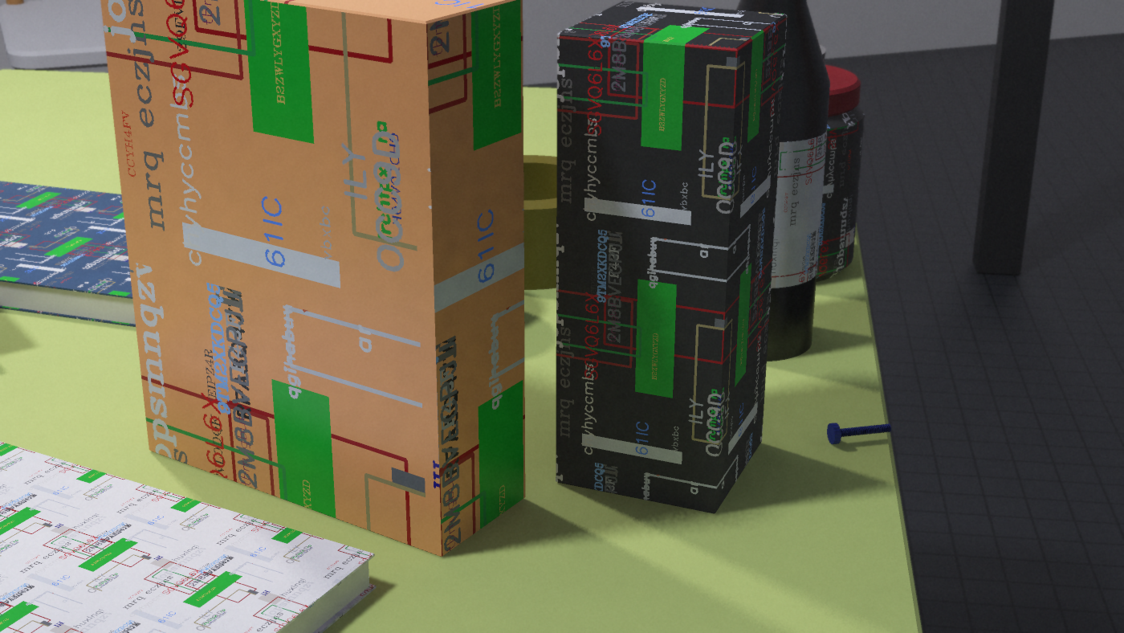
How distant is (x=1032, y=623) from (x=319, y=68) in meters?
1.348

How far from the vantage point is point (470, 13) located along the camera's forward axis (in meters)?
0.544

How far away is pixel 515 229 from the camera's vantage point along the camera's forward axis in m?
0.597

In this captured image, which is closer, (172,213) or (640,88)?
(640,88)

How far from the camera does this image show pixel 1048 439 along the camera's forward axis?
210.3 centimetres

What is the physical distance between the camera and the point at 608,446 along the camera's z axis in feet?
2.111

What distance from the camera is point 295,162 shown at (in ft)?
1.899

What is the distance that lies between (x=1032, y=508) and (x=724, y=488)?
1.391m

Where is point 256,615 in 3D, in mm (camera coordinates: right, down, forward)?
(-107, 105, 538)

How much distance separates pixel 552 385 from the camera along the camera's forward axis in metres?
0.754

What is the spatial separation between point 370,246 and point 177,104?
0.104 meters

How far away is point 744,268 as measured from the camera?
2.035 ft

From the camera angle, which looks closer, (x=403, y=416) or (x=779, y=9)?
(x=403, y=416)

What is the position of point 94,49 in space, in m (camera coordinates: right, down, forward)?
(-0.683, -0.390, 2.245)

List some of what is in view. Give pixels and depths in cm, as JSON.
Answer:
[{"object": "bolt", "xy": [839, 433], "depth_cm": 69.0}]

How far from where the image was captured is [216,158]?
602 millimetres

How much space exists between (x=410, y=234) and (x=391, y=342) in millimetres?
47

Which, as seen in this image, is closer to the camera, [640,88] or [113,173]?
[640,88]
